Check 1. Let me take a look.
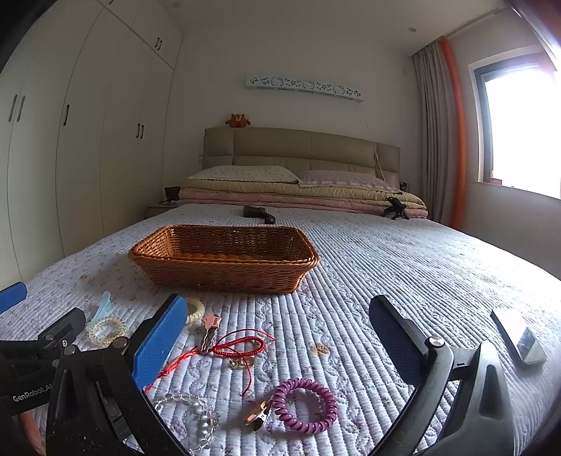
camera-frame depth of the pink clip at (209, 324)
0.2 metres
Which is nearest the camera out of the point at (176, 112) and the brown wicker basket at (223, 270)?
the brown wicker basket at (223, 270)
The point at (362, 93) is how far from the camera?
1.7 metres
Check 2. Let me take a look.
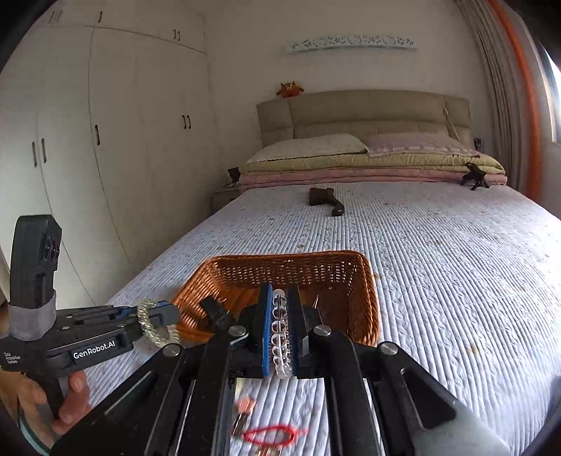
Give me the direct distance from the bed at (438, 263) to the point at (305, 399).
0.4 metres
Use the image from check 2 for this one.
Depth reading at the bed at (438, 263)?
0.4 metres
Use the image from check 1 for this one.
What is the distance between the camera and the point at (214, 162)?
1.8 metres
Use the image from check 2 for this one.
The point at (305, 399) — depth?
0.2 metres
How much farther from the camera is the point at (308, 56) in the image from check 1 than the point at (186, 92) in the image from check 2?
0.2 metres
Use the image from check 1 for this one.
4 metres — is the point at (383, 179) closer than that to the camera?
yes
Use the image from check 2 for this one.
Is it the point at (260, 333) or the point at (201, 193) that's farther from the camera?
the point at (201, 193)
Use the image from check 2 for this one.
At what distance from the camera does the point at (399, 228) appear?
0.5 metres
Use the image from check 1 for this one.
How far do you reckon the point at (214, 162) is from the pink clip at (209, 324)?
1.8 metres
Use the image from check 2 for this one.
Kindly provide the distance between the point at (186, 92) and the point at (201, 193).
0.9 metres
